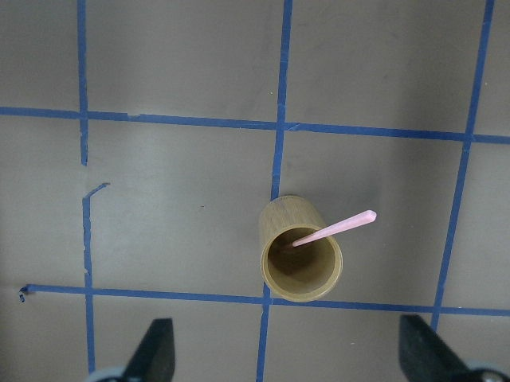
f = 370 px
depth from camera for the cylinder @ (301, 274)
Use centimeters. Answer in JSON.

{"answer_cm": 42.5}

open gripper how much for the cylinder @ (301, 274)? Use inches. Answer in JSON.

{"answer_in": 3.0}

